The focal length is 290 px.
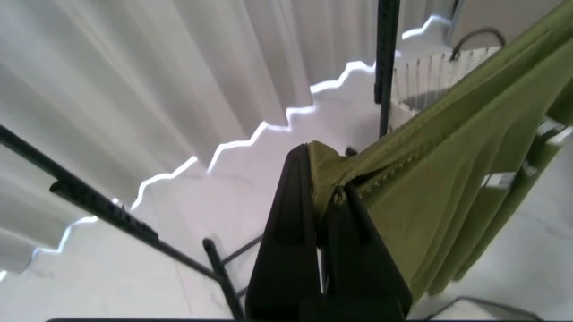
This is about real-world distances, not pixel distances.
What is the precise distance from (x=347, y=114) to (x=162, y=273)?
43.35 inches

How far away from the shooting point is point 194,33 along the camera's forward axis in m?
1.06

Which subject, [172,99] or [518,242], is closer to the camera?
[518,242]

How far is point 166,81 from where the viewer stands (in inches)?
44.10

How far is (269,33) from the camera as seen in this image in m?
1.21

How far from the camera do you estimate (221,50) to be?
115.5cm

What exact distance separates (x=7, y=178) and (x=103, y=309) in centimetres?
61.2

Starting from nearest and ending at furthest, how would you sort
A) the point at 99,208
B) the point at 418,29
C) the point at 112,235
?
the point at 99,208, the point at 112,235, the point at 418,29

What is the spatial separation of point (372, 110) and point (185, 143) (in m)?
0.91

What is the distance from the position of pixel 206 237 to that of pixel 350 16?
3.978 feet

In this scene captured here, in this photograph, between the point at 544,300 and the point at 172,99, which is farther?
the point at 172,99

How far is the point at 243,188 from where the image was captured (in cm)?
131.5

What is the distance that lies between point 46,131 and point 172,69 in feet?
1.63

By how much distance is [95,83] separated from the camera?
3.274 feet

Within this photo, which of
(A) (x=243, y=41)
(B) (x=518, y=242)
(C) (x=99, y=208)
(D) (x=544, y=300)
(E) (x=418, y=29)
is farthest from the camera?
(E) (x=418, y=29)

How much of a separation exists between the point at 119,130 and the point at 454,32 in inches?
67.40

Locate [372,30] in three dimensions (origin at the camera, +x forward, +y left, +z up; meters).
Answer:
(1.444, -0.431, 0.663)

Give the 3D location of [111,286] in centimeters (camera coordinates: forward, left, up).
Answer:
(117.1, 72.8, -51.7)

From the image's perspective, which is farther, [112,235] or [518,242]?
[112,235]

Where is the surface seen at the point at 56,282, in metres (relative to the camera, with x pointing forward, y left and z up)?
(1.238, 1.012, -0.528)

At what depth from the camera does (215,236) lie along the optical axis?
1.20 metres

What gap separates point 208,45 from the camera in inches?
43.69

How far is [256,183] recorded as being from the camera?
1.31 meters
